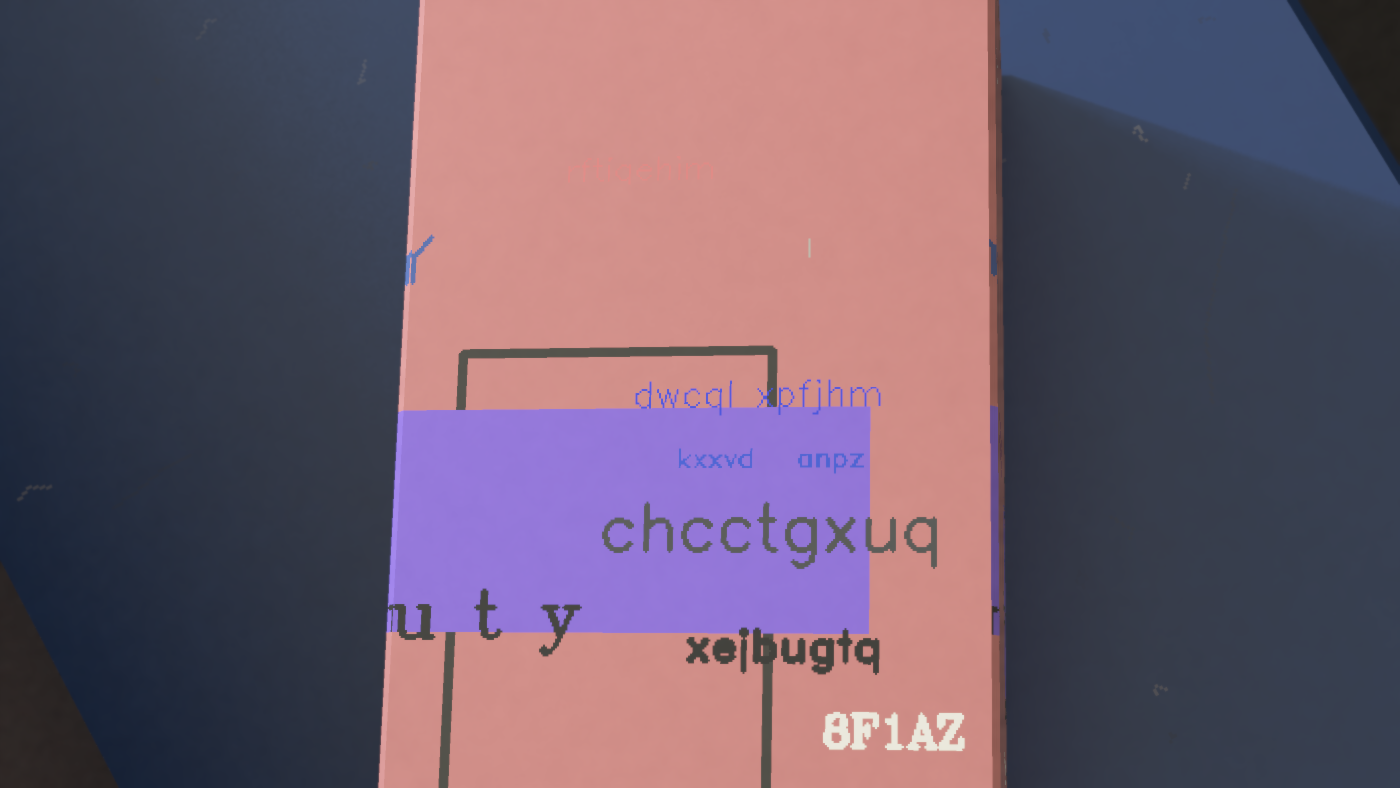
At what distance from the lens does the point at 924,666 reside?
0.779ft

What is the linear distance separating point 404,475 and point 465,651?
20mm

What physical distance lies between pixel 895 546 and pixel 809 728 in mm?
21

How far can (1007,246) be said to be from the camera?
326mm

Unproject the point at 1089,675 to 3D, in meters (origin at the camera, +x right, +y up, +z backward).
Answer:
(0.052, -0.038, -0.311)

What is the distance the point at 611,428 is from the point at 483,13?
0.051 m

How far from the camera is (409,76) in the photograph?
0.345 metres

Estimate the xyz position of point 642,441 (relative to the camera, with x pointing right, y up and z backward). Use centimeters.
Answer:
(-0.6, -0.5, -24.7)

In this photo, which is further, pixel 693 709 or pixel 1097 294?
pixel 1097 294

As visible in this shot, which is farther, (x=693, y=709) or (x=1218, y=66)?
(x=1218, y=66)

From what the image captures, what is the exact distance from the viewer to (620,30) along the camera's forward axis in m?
0.258

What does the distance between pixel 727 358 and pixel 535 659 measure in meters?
0.038

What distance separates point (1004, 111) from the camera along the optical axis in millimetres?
331

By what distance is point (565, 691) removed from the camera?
242mm

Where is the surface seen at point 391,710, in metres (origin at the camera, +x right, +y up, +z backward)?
(-0.033, -0.033, -0.244)

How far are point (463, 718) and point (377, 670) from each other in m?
0.085

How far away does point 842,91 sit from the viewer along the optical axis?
0.829 feet

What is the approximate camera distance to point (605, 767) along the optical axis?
24.0 centimetres

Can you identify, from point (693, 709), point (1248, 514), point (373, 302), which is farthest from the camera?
point (373, 302)

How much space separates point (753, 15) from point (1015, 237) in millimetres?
83

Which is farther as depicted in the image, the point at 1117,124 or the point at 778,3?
the point at 1117,124

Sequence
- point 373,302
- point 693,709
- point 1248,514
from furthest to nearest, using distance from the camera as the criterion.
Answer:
1. point 373,302
2. point 1248,514
3. point 693,709

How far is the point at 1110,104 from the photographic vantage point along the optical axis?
0.329 m
